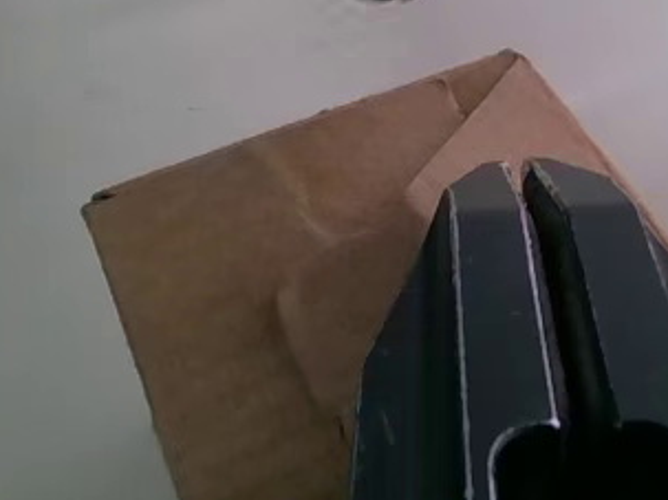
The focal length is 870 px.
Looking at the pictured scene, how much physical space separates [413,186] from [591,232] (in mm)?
38

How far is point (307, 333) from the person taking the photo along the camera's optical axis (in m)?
0.102

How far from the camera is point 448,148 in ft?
0.370

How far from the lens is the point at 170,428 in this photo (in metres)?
0.100

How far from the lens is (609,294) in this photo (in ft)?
0.221

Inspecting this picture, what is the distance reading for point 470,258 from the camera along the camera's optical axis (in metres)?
0.074

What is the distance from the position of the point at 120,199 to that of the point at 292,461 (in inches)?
1.71

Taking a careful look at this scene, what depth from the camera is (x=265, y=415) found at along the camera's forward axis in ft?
0.322

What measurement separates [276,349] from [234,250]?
1.5cm

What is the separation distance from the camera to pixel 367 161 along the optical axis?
0.113 metres

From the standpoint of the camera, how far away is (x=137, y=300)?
0.109m

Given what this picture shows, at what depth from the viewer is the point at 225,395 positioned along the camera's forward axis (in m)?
0.100

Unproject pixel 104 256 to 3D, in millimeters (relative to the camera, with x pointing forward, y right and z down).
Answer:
(114, -29, 1)

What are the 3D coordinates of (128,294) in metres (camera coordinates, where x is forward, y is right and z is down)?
(0.110, -0.025, 0.005)

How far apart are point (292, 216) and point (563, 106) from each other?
0.135ft

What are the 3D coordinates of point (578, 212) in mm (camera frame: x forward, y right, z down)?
(81, 23, -4)
